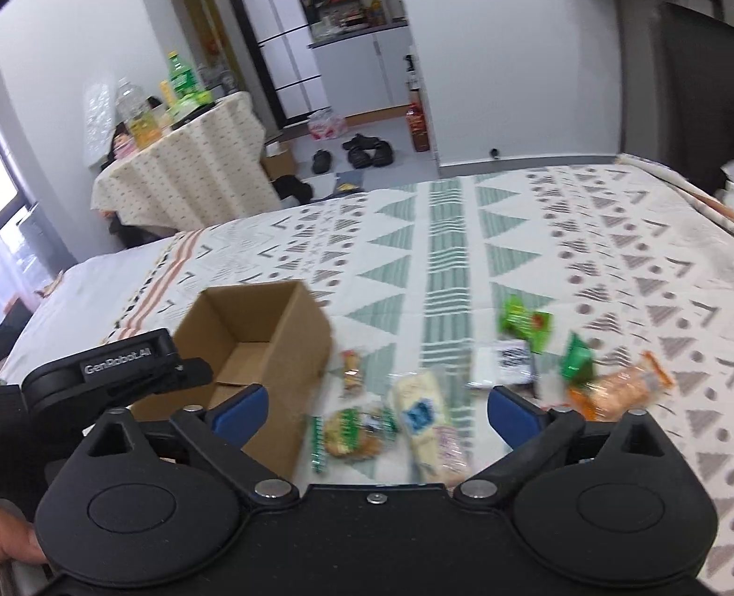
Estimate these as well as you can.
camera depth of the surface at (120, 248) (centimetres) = 138.6
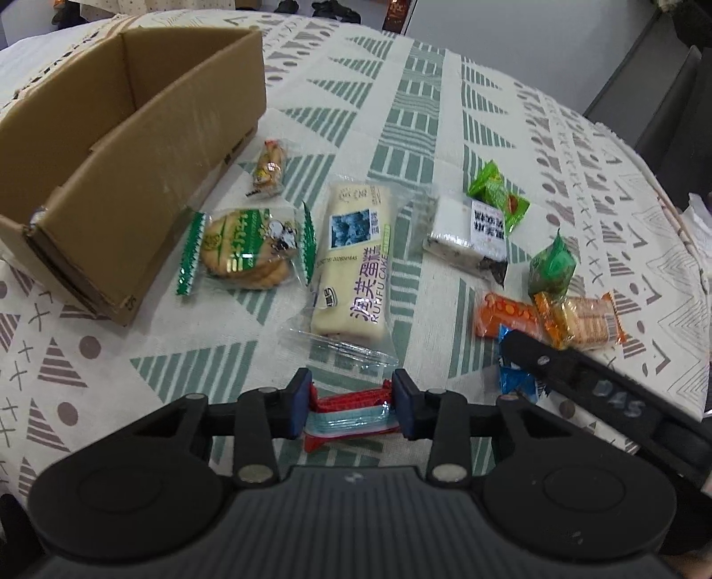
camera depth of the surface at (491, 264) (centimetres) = 20.8
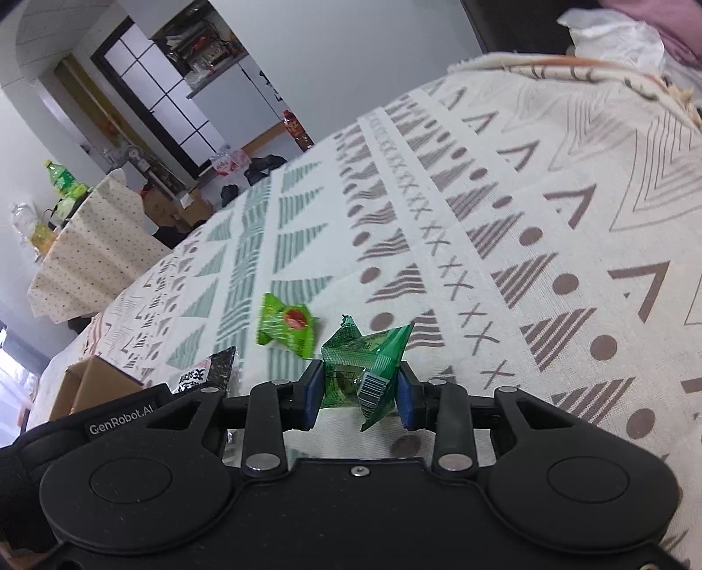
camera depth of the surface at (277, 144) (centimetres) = 217.3
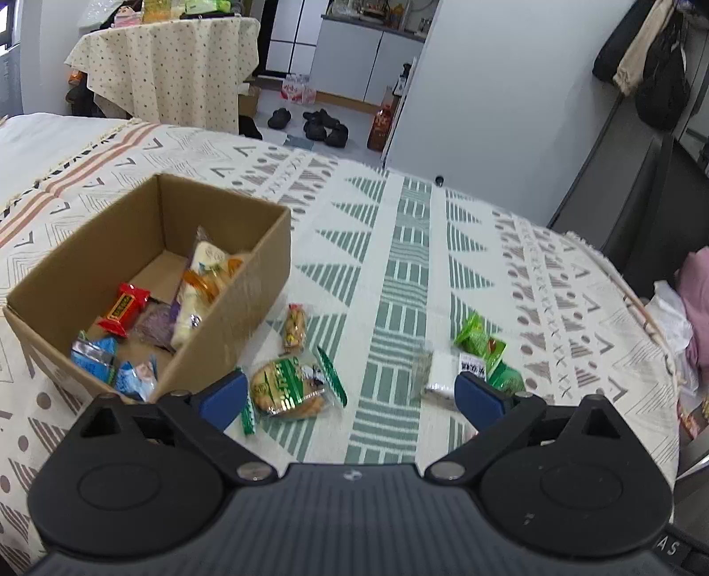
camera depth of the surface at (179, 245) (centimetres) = 30.6
